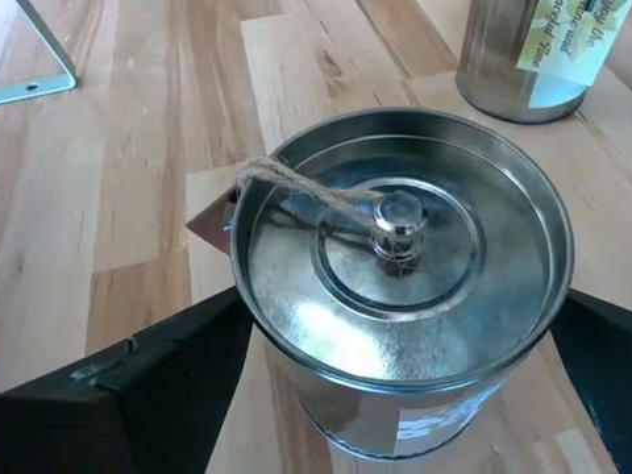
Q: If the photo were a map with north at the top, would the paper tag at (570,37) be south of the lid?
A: No.
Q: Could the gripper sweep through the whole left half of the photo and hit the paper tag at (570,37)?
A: No.
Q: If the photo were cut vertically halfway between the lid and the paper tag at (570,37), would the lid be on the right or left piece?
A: Left.
